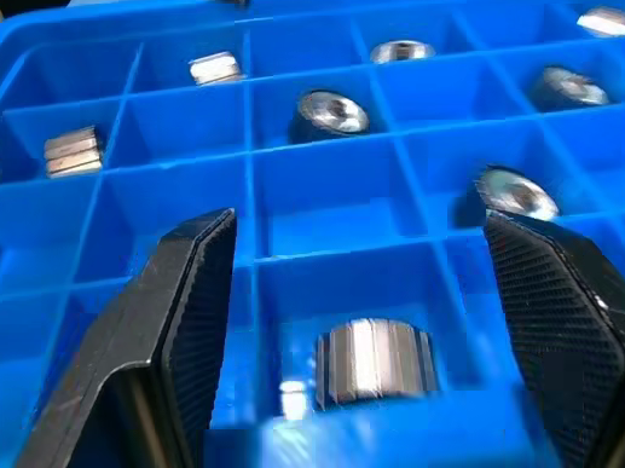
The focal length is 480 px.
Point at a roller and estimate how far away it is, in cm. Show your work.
Pixel: (376, 360)
Opposite edges: (315, 367), (432, 352)
Span in the image = sqrt((432 - 315)^2 + (367 - 352)^2) = 118 px
True span ≈ 3.1 cm
Depth = focal length * true span / span in the image = 480 * 3.1 / 118 = 12.6 cm
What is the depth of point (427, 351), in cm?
12.5
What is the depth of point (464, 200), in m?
0.17
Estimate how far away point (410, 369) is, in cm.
12.0
